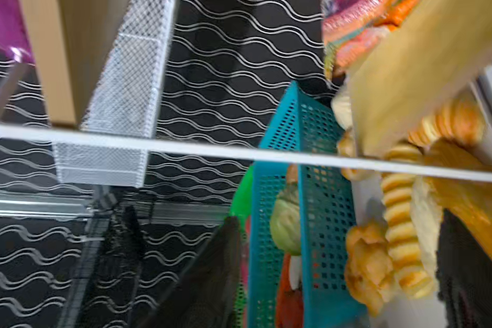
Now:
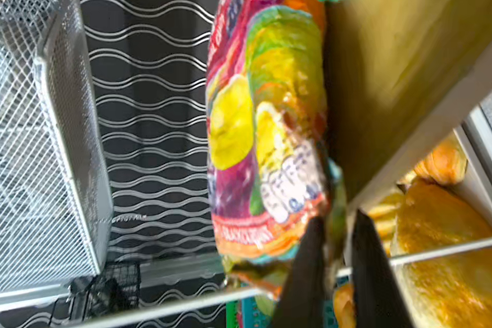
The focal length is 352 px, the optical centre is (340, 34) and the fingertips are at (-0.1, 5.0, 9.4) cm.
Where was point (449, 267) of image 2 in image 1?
[466, 196]
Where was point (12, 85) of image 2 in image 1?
out of view
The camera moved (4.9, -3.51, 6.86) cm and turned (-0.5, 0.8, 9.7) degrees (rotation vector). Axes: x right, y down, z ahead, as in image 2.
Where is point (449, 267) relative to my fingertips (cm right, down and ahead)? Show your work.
In image 1: (466, 196)
Lens distortion: small
Without the rotation = (466, 196) rotated by (0.5, -0.8, -9.7) degrees = (485, 169)
Shift in y = 169 − 267 = -98 px
Pixels from centre = 169 − 34 = 135 px
Depth = (focal length × move down − pixels from centre × move ahead) / shift = (352 × (-3.51) − 135 × 6.86) / (-98) = (-1235.52 − 926.1) / (-98) = -2161.62 / (-98) = 22.1 cm
Right of the camera ≈ 6.9 cm
Down from the camera ≈ 13.7 cm
From the fingertips = (right, down, depth) − fingertips = (6.9, 13.7, 22.1) − (-0.1, 5.0, 9.4) = (7.0, 8.7, 12.7) cm
Would the fingertips close on that exact spot? no
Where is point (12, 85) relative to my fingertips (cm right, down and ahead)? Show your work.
In image 1: out of view, so can't triangulate
Estimated depth ≈ 24.0 cm
Right of the camera ≈ -22.4 cm
Down from the camera ≈ 3.3 cm
From the fingertips = (right, down, depth) − fingertips = (-22.4, 3.3, 24.0) − (-0.1, 5.0, 9.4) = (-22.3, -1.7, 14.6) cm
Would the fingertips close on that exact spot? no
